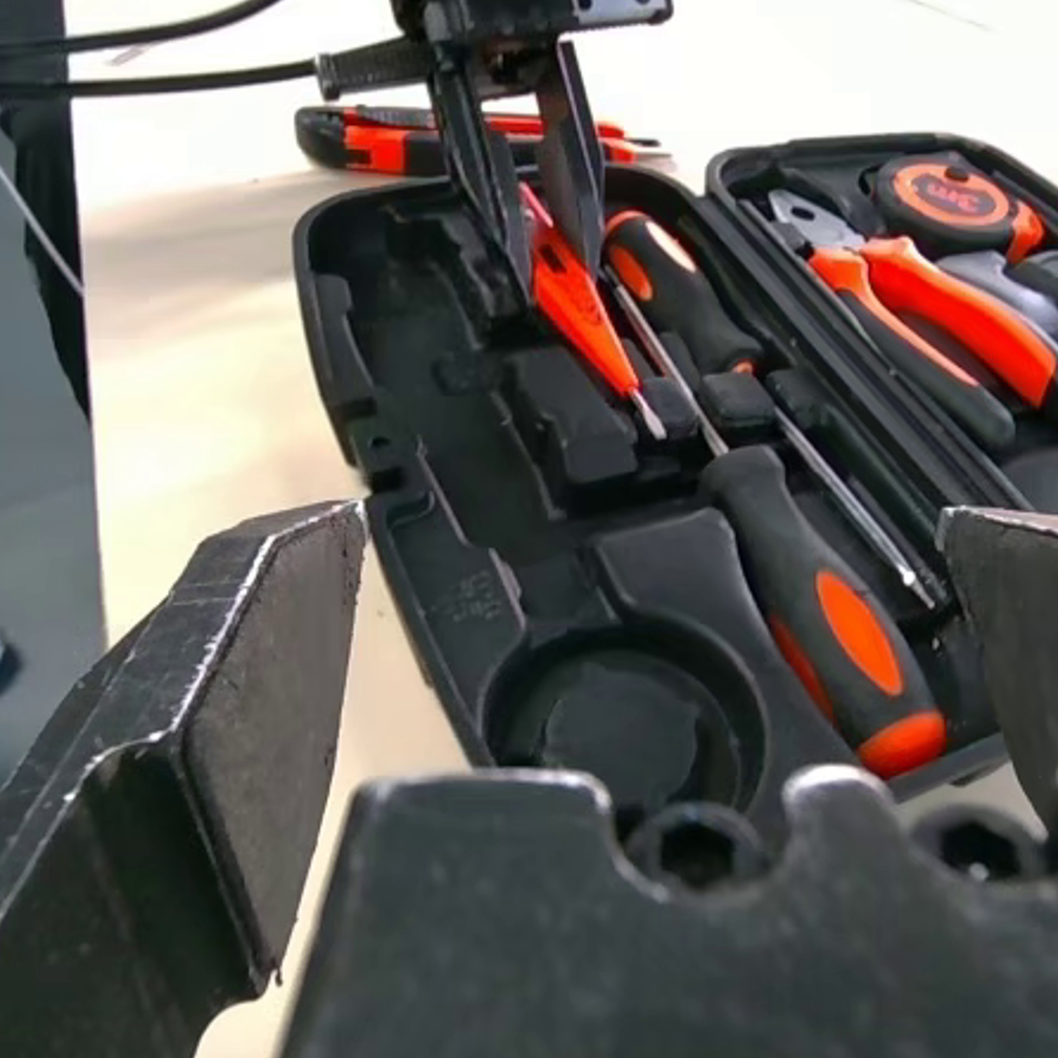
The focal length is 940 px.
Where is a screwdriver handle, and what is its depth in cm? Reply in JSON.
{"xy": [838, 639], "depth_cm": 20.2}
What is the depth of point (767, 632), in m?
0.205
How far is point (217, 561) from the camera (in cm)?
7.4
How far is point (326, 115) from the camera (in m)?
0.348
